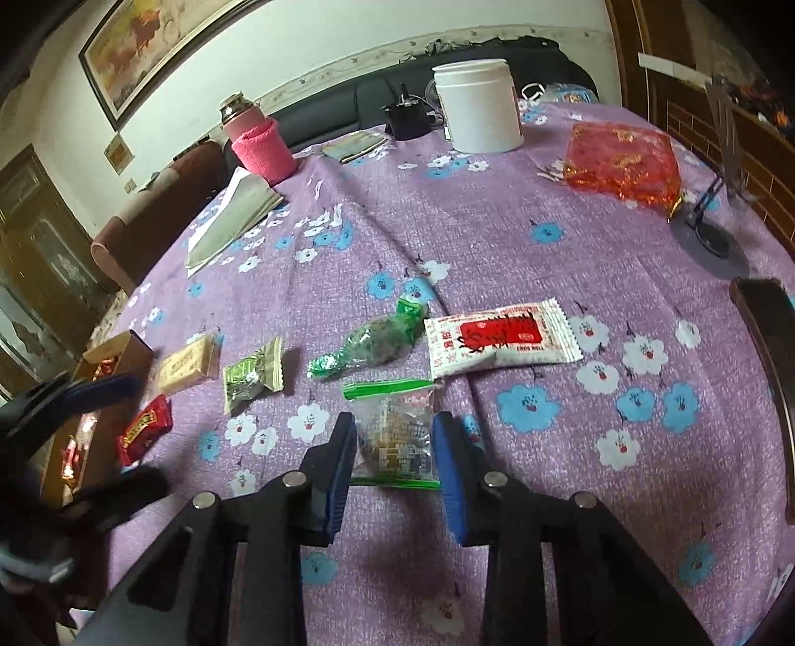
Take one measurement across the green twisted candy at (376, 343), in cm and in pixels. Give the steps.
Physical span: about 6.9 cm
Endpoints: (325, 379), (428, 307)
Apparent span = sqrt((428 - 325)^2 + (379 - 307)^2) = 126 px
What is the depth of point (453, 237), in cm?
20.1
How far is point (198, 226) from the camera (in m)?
0.47
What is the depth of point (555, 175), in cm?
21.1
